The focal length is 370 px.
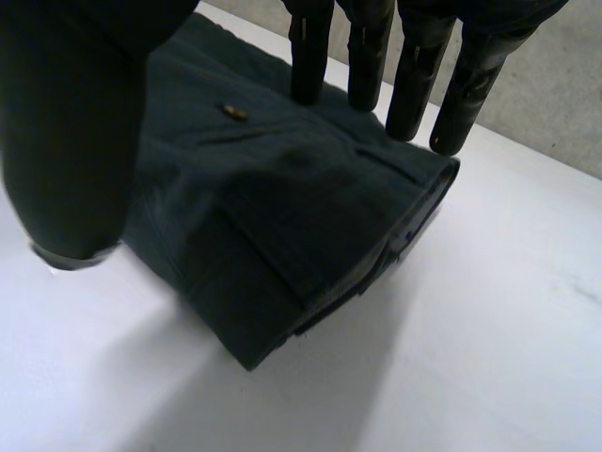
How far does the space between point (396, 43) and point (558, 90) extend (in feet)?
0.84

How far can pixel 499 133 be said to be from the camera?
0.60 m

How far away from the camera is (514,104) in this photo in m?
0.57

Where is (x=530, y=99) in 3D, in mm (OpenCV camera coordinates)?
(357, -190, 563)

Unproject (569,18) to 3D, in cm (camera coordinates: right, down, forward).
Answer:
(37.3, -28.0, 50.4)

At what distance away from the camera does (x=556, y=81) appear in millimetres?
538

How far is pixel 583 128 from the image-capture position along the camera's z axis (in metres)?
0.55

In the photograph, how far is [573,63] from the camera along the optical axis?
0.52 m

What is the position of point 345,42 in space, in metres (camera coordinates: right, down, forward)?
(0.086, -0.324, 0.664)

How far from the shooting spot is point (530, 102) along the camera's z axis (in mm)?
565

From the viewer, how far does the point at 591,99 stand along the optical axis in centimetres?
52.8

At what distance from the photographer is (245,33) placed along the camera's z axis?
0.64 metres

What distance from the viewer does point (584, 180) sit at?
528 millimetres
